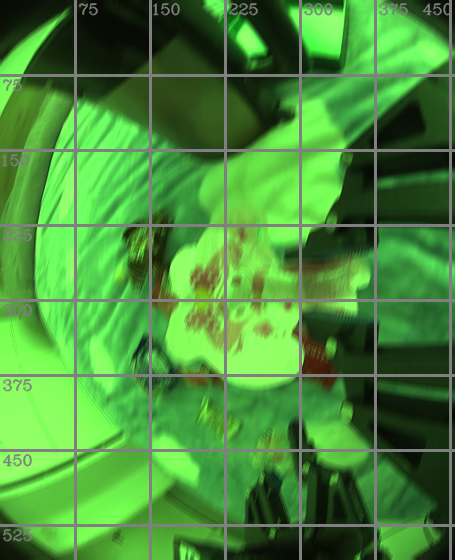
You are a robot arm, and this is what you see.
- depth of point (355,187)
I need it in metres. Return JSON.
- {"estimate_m": 0.063}
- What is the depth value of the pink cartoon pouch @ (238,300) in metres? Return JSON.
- {"estimate_m": 0.114}
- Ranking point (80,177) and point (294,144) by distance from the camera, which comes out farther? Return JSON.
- {"estimate": "point (80,177)"}
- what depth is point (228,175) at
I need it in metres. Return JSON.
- {"estimate_m": 0.208}
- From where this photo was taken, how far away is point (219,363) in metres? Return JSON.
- {"estimate_m": 0.115}
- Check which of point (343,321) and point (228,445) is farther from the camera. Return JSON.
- {"estimate": "point (228,445)"}
